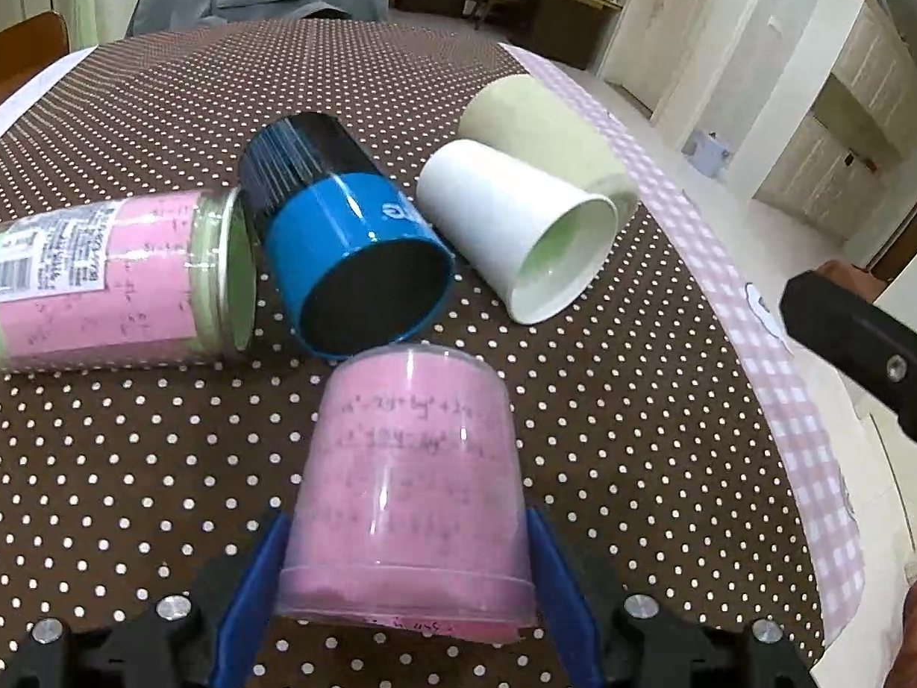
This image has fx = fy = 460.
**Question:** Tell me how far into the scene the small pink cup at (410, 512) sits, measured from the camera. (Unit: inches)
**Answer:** The distance between the lens and the small pink cup at (410, 512) is 3.6in.

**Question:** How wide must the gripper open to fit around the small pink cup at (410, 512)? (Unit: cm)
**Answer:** To grasp the small pink cup at (410, 512), the gripper must open about 5.2cm.

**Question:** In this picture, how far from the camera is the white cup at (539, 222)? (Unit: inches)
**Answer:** From where the picture was taken, the white cup at (539, 222) is about 6.7in away.

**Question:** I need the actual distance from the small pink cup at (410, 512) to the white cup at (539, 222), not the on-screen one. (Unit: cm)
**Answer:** Measured point to point, the small pink cup at (410, 512) and the white cup at (539, 222) are 13.4cm apart.

